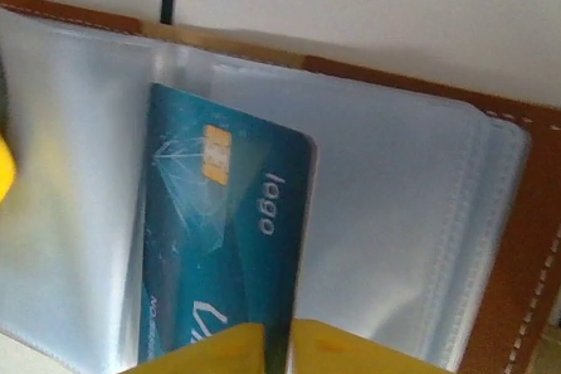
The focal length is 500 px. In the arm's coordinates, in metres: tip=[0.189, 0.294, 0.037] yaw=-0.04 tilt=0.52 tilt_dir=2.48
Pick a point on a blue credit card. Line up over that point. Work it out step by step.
Blue credit card: pixel (222, 212)
Spot straight below the gripper: (308, 309)
Gap right in the picture ≈ -0.014 m
Gap up in the picture ≈ 0.023 m
Picture right, in the arm's axes = (cos(yaw), sin(yaw)) = (cos(-0.04), sin(-0.04)) = (0.999, -0.040)
Picture up, in the arm's axes = (-sin(yaw), cos(yaw)) = (0.040, 0.999)
Move = gap right × picture right + gap up × picture up = -0.014 × (0.999, -0.040) + 0.023 × (0.040, 0.999) = (-0.013, 0.024) m
Target = tip + move = (0.189, 0.294) + (-0.013, 0.024) = (0.176, 0.318) m
Distance to move = √((-0.013)² + 0.024²) = 0.027 m
Lined up before moving (within 0.02 m)? 0.027 ≥ 0.02, so no
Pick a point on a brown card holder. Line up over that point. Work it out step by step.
Brown card holder: pixel (549, 223)
Spot straight below the gripper: (308, 309)
Gap right in the picture ≈ 0.045 m
Gap up in the picture ≈ 0.023 m
Picture right, in the arm's axes = (cos(yaw), sin(yaw)) = (cos(-0.04), sin(-0.04)) = (0.999, -0.040)
Picture up, in the arm's axes = (-sin(yaw), cos(yaw)) = (0.040, 0.999)
Move = gap right × picture right + gap up × picture up = 0.045 × (0.999, -0.040) + 0.023 × (0.040, 0.999) = (0.046, 0.021) m
Target = tip + move = (0.189, 0.294) + (0.046, 0.021) = (0.235, 0.315) m
Distance to move = √(0.046² + 0.021²) = 0.051 m
Lined up before moving (within 0.02 m)? 0.051 ≥ 0.02, so no
